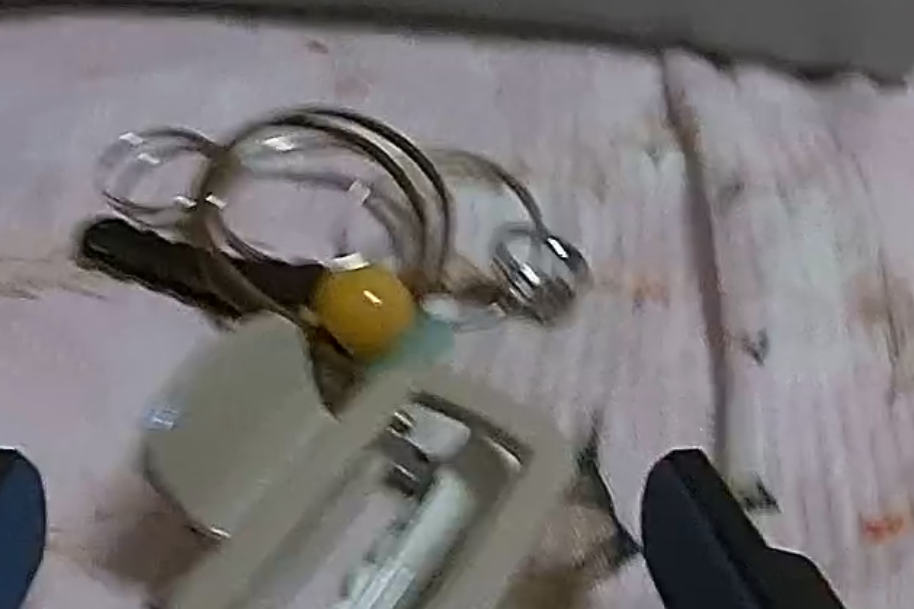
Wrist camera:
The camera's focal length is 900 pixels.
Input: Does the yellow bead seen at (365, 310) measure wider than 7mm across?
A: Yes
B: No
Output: A
